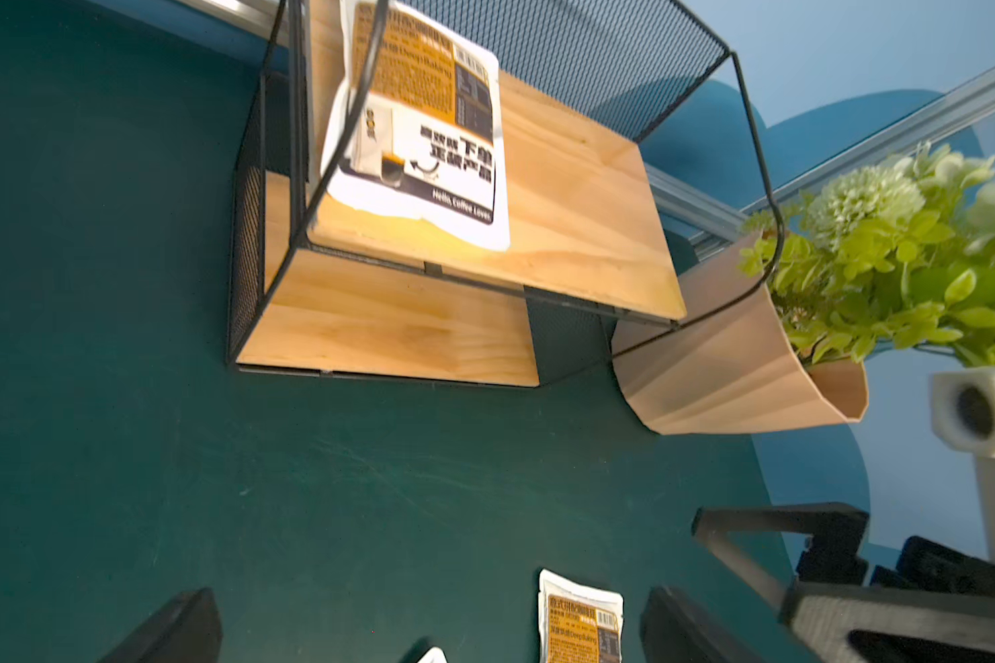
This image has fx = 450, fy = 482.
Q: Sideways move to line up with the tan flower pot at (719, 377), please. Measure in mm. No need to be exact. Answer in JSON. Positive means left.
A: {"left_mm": -268}
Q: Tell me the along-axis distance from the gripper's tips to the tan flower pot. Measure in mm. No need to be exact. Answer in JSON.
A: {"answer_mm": 292}
